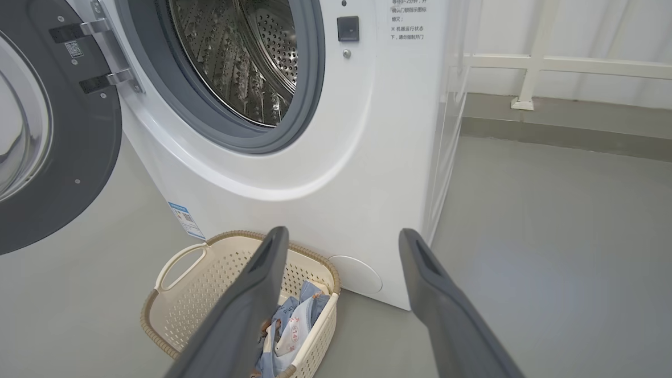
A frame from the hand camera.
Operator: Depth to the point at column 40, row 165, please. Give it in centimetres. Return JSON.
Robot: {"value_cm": 38.6}
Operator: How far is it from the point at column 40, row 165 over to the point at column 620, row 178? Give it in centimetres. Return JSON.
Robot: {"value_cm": 124.5}
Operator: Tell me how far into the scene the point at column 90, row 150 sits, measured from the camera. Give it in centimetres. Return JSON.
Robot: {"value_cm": 43.1}
